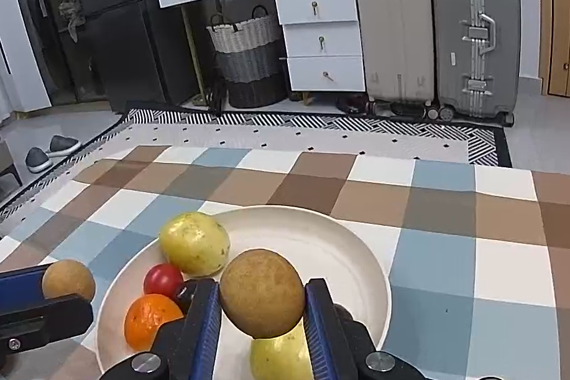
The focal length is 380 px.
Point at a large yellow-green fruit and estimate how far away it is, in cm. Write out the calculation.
Position in the image: (192, 240)
Edges: (174, 264), (217, 221)
Apparent span = √((217 − 174)² + (264 − 221)²) = 61 px
Physical span ≈ 4.9 cm
Depth = focal length × physical span ÷ apparent span = 380 × 4.9 ÷ 61 = 30.5 cm
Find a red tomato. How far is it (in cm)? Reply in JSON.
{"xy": [165, 280], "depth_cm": 27.7}
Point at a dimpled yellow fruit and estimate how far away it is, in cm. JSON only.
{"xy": [64, 277], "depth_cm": 15.3}
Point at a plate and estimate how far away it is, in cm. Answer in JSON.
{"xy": [320, 246], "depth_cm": 31.7}
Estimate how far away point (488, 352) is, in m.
0.211
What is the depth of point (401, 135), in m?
1.608
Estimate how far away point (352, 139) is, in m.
1.635
